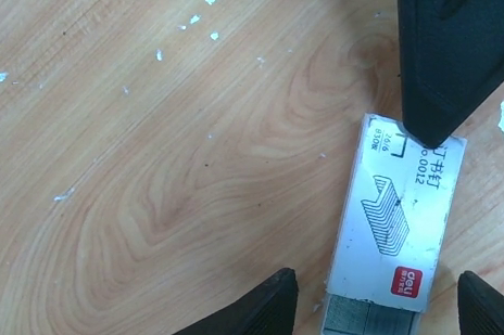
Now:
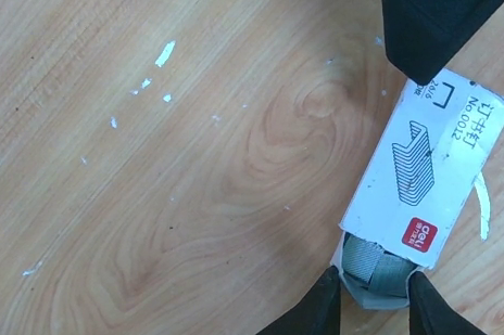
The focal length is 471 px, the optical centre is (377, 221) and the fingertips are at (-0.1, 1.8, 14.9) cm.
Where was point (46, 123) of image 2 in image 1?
[92, 49]
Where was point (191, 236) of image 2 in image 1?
[226, 175]
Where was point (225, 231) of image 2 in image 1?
[260, 173]
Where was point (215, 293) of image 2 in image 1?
[244, 234]
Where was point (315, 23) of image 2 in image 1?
out of view
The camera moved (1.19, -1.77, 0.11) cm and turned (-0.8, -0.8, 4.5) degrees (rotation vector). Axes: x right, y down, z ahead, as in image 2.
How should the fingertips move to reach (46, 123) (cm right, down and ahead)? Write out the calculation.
Same point in image 1: (92, 49)
Lens distortion: small
Without the rotation = (92, 49) rotated by (0.8, 0.8, -4.5) degrees = (87, 66)
Parallax in y = 66 − 123 = -57 px
Pixels from centre = 66 − 221 = -155 px
Depth = (focal length × move down − pixels from centre × move ahead) / parallax = (471 × (-1.77) − (-155) × 0.11) / (-57) = (-833.67 − (-17.05)) / (-57) = -816.62 / (-57) = 14.3 cm
Right of the camera ≈ -10.2 cm
Down from the camera ≈ -3.0 cm
Offset = (right, down, depth) − fingertips = (-10.2, -3.0, 14.3) − (-0.1, 1.8, 14.9) = (-10.1, -4.8, -0.6) cm
Between the fingers? no
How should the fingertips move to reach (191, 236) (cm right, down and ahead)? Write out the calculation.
Same point in image 1: (226, 175)
Lens distortion: small
Without the rotation = (226, 175) rotated by (0.8, 0.8, -4.5) degrees = (230, 180)
Parallax in y = 180 − 236 = -56 px
Pixels from centre = 180 − 221 = -41 px
Depth = (focal length × move down − pixels from centre × move ahead) / parallax = (471 × (-1.77) − (-41) × 0.11) / (-56) = (-833.67 − (-4.51)) / (-56) = -829.16 / (-56) = 14.8 cm
Right of the camera = (x − centre x) × depth / focal length = (191 − 377) × 14.8 / 471 = -5.8 cm
Down from the camera = (y − centre y) × depth / focal length = (236 − 221) × 14.8 / 471 = 0.5 cm
Offset = (right, down, depth) − fingertips = (-5.8, 0.5, 14.8) − (-0.1, 1.8, 14.9) = (-5.7, -1.3, -0.1) cm
Between the fingers? no
